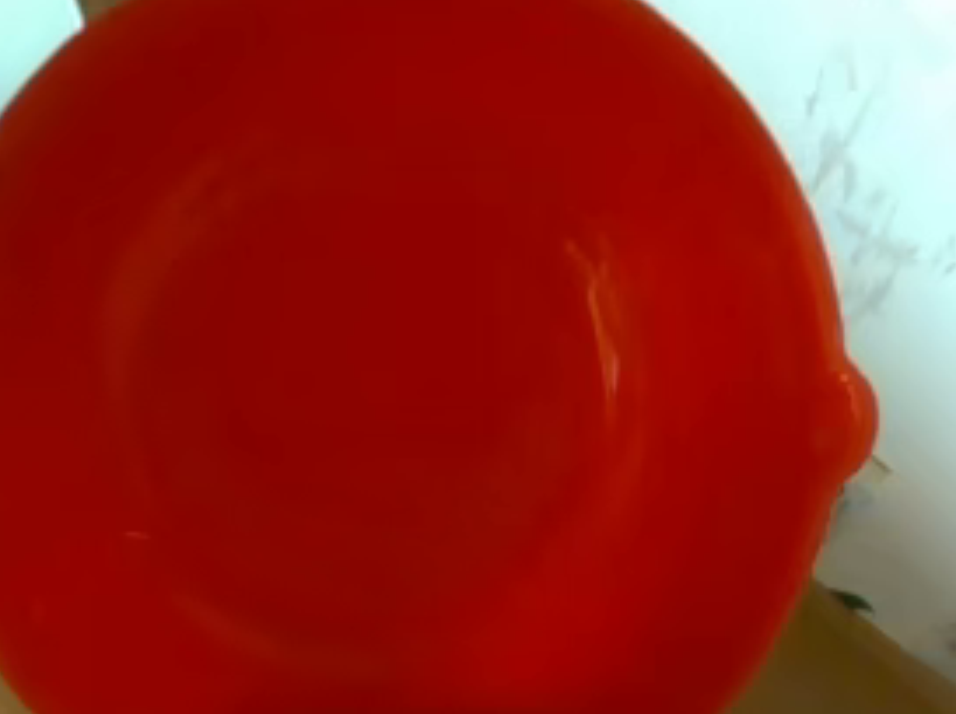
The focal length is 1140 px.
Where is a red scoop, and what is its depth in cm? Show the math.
Pixel: (376, 404)
Opposite edges: (37, 710), (801, 197)
Apparent size = √((801 - 37)² + (710 - 197)²) = 920 px
Actual size ≈ 6.1 cm
Depth = focal length × actual size / apparent size = 1140 × 6.1 / 920 = 7.6 cm
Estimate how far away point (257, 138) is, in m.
0.074
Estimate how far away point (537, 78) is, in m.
0.075
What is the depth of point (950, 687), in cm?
94.1
